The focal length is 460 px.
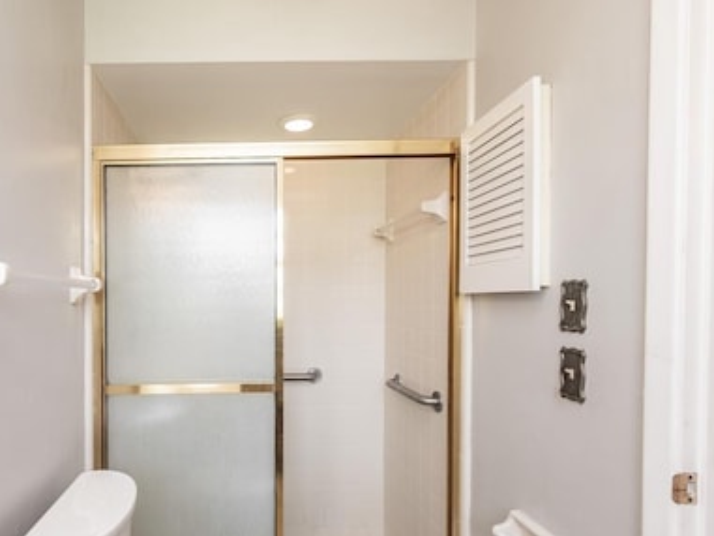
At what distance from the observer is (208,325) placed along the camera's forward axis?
164 cm

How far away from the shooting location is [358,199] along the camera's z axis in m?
2.72

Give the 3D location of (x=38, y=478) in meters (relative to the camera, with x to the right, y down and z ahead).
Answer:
(-0.89, 0.59, 1.10)

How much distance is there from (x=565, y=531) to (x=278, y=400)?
0.95 meters

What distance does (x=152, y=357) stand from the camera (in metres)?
1.59

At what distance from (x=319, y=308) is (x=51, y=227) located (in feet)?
5.19

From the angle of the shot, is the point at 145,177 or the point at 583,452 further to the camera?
the point at 145,177

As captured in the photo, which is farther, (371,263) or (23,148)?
(371,263)

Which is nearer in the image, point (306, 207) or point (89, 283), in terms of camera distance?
point (89, 283)

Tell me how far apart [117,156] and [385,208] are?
4.95 feet

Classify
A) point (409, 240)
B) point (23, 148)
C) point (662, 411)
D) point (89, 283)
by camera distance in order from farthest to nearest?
point (409, 240), point (89, 283), point (23, 148), point (662, 411)

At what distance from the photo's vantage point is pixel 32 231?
3.71 feet

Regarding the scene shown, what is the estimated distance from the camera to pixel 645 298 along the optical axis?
0.98 meters

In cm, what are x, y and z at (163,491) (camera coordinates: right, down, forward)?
(-74, 85, 157)

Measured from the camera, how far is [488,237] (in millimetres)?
1526

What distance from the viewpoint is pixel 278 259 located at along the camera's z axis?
66.7 inches

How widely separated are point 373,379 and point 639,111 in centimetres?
192

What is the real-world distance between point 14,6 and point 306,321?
1.90 meters

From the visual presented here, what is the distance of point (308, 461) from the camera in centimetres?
253

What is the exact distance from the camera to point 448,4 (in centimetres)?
181

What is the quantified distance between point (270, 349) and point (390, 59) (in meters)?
1.16

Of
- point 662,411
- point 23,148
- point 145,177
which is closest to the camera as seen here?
point 662,411

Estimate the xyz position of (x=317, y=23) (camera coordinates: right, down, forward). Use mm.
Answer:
(-165, -878, 1741)
